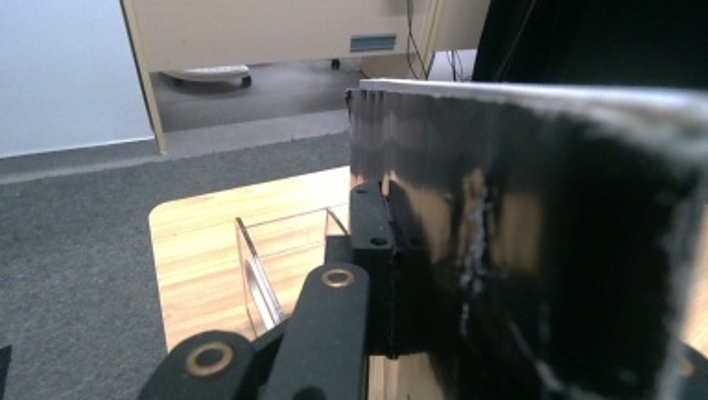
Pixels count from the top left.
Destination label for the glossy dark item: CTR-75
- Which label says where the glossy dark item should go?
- The glossy dark item should go to CTR-75.
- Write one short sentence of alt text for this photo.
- A black gripper and a glossy dark object in front of a light wooden surface in a carpeted room.
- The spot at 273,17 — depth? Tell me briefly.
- Maybe 1.43 m.
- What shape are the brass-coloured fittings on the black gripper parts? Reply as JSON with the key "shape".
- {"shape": "round"}
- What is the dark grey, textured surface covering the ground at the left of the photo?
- Carpet
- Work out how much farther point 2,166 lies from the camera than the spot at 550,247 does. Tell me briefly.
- By about 1.30 m.
